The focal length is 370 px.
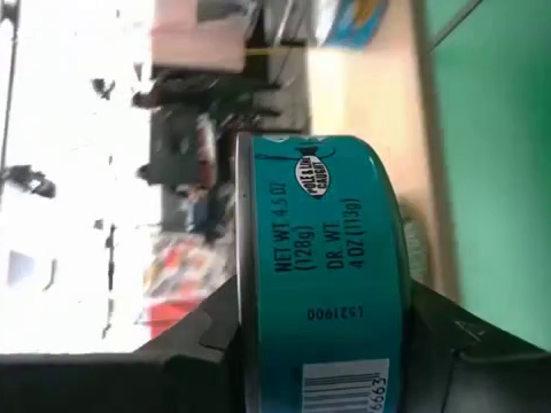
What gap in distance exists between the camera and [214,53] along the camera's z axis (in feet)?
13.275

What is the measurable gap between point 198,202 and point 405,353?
3250 millimetres

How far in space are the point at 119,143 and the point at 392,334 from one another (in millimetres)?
3465

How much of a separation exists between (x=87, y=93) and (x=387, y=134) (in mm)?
3457

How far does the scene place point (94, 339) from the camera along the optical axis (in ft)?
10.271

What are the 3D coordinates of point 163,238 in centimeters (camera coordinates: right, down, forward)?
(-102.4, 29.0, 343.0)

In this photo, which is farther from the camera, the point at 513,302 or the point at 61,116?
the point at 61,116

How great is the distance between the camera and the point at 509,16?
12.51 inches

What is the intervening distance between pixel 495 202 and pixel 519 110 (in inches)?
3.26

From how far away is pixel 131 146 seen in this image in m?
3.229

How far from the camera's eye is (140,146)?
3.241 metres

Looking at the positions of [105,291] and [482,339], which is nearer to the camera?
[482,339]

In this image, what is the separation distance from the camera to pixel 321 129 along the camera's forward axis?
0.367 metres

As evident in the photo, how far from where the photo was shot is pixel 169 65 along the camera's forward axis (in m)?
3.907

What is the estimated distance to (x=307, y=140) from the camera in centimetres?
9.4

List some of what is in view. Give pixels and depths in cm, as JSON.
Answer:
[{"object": "teal side wall", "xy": [321, 240], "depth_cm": 7.6}]

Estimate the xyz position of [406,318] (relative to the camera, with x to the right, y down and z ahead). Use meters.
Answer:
(0.026, 0.022, 0.072)

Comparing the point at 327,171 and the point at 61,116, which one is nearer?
the point at 327,171
